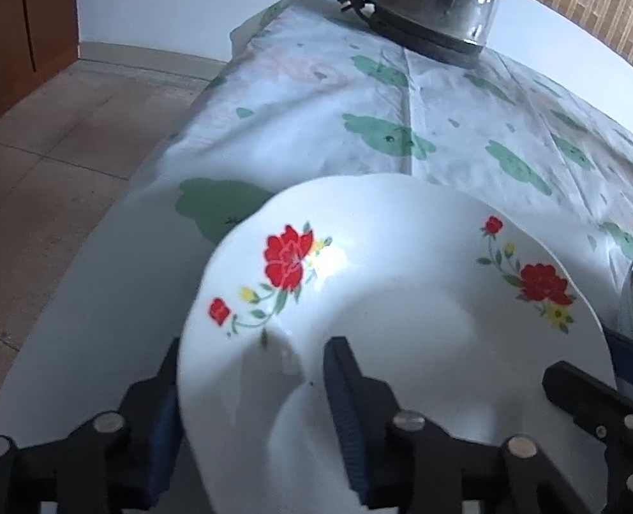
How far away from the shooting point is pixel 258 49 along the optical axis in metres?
0.304

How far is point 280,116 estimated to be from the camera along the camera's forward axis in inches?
9.26

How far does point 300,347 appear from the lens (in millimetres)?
137

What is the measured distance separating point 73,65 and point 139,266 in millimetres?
2302

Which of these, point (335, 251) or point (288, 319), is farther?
point (335, 251)

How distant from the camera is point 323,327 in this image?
0.481 ft

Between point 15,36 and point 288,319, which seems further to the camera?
point 15,36

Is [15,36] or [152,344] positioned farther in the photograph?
[15,36]

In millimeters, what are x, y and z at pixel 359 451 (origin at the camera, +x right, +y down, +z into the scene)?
(11, 42, 78)

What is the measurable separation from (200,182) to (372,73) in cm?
22.3

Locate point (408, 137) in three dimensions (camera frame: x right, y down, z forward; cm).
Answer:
(6.6, -8.2, 25.9)

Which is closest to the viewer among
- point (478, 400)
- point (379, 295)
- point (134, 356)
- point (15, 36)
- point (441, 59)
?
point (134, 356)

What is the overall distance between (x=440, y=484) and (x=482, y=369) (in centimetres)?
10.2

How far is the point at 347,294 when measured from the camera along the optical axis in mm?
158

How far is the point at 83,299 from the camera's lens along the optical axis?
127 millimetres

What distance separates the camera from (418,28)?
0.402 metres

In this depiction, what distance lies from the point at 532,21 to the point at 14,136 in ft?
7.759

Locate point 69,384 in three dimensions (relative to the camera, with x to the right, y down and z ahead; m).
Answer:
(-0.081, 0.044, 0.106)

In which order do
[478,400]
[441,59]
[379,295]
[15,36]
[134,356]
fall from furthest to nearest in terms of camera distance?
[15,36]
[441,59]
[379,295]
[478,400]
[134,356]

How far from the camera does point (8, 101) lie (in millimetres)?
1328

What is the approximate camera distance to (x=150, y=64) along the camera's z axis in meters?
1.776

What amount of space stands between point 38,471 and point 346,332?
11.5 centimetres

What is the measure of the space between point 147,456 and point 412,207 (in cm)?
14.4
